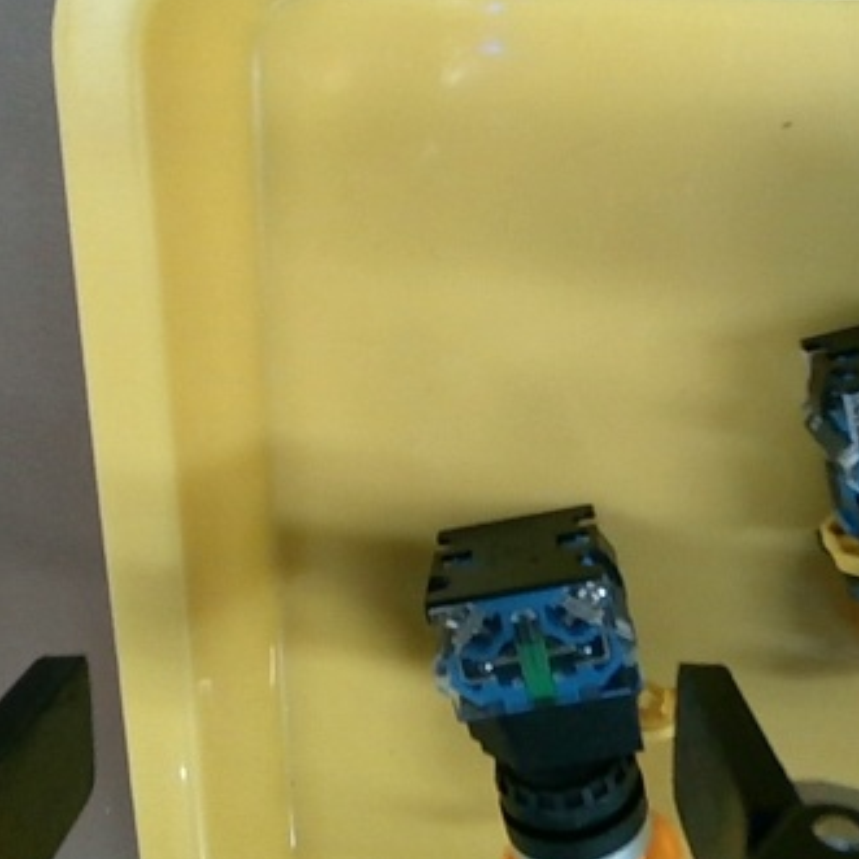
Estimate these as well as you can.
Alignment to the yellow tray seen at x=144, y=346, two components please: lateral and vertical. 2 inches to the left and 2 inches up.
